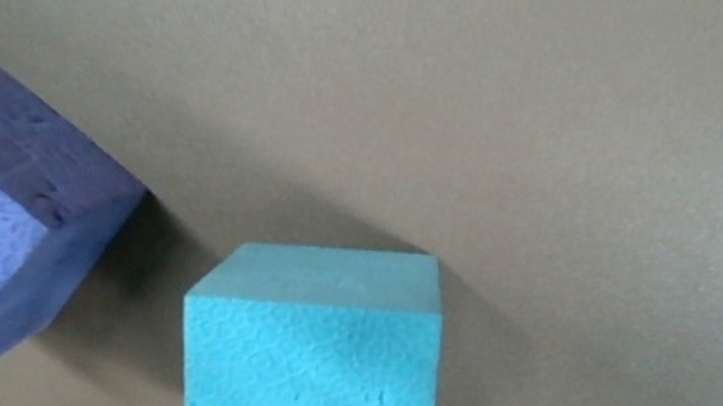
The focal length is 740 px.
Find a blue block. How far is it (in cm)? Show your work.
Pixel: (314, 342)
Endpoints: (184, 381), (434, 400)
Span in the image = sqrt((434 - 184)^2 + (400 - 381)^2) = 251 px
Actual span: about 5.8 cm
Depth = focal length * actual span / span in the image = 740 * 5.8 / 251 = 17.1 cm
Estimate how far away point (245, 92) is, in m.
0.216
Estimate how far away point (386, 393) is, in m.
0.171
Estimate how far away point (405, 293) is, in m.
0.183
